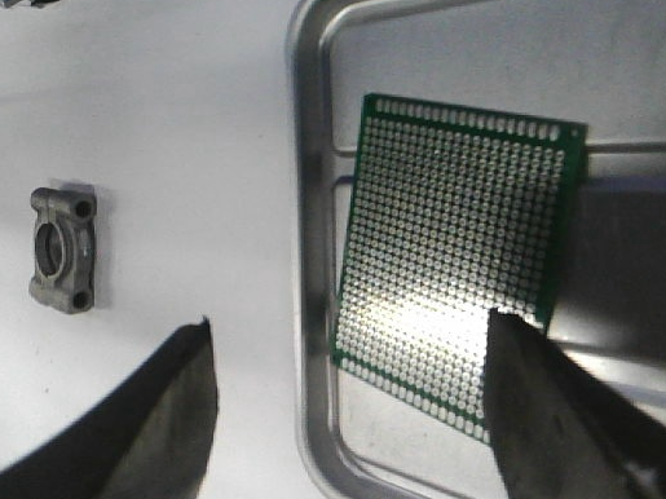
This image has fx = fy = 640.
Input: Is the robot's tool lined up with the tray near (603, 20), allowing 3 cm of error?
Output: No
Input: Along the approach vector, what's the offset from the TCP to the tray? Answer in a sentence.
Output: The approach-axis offset between the TCP and the tray is 4.0 cm.
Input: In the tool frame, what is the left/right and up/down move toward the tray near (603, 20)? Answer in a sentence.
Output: The sideways and vertical offset from the gripper's axis to the tray near (603, 20) is 5.2 cm to the right and 5.8 cm up.
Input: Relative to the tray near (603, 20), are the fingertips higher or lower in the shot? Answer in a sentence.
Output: The fingertips are lower in the shot.
